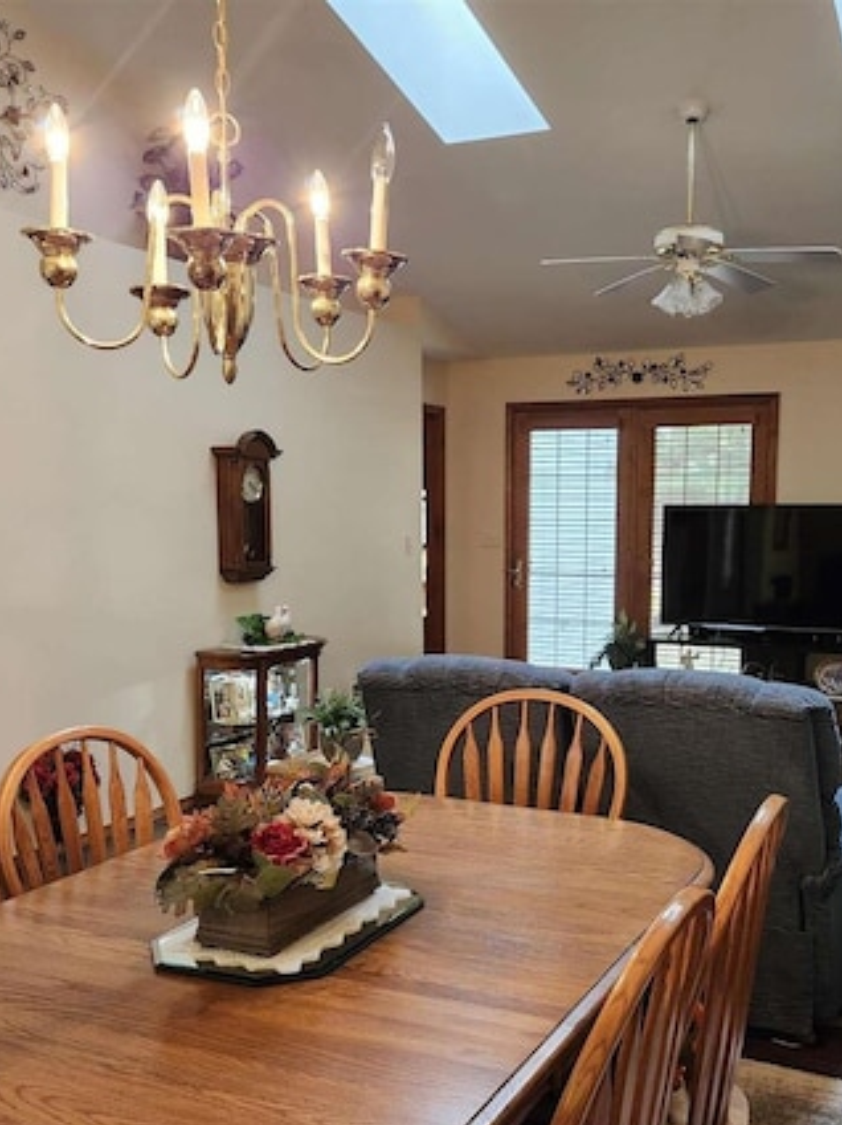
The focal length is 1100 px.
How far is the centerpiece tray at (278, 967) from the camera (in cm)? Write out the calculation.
Edge pixels: (150, 957), (422, 906)
Physical span ≈ 40.2 cm
Span in pixels = √((422 − 150)² + (957 − 906)²) = 277 px
Depth = focal length × physical span ÷ span in pixels = 1100 × 40.2 ÷ 277 = 159.6 cm
